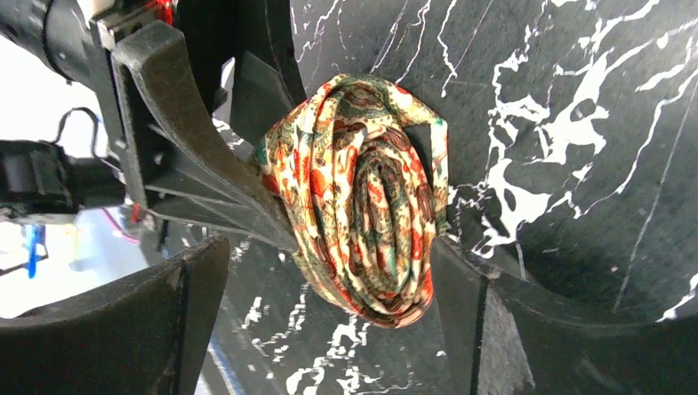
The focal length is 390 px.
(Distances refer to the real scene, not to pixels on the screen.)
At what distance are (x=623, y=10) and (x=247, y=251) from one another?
0.276 m

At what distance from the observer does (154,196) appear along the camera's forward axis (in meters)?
0.184

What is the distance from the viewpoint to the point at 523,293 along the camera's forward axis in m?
0.087

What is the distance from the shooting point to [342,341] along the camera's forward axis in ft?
0.805

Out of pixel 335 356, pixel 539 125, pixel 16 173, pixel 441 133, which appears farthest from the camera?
pixel 16 173

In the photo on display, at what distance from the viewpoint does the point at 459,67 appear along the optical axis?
170 mm

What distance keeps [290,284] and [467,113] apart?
0.570 ft

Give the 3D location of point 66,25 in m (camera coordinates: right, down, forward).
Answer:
(-0.112, -0.068, 0.151)

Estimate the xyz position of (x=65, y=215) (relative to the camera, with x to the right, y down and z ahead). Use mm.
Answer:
(-301, 19, 404)

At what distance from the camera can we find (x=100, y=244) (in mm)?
647

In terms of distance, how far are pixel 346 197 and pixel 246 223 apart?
65mm

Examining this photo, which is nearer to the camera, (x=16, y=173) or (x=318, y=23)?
(x=318, y=23)

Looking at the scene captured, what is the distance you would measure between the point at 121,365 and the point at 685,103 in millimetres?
170

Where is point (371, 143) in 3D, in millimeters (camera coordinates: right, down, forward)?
(9, -23, 164)

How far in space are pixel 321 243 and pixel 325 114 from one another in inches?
2.11

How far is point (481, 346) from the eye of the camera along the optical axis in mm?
96

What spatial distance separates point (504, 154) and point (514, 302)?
0.311 feet

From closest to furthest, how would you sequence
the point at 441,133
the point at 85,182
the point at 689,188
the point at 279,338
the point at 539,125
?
the point at 689,188, the point at 539,125, the point at 441,133, the point at 279,338, the point at 85,182

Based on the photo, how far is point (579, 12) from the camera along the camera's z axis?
0.136m

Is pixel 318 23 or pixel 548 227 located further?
pixel 318 23

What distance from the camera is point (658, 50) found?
123 mm

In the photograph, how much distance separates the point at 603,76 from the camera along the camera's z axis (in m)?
0.134

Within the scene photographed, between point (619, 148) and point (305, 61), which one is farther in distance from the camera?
point (305, 61)
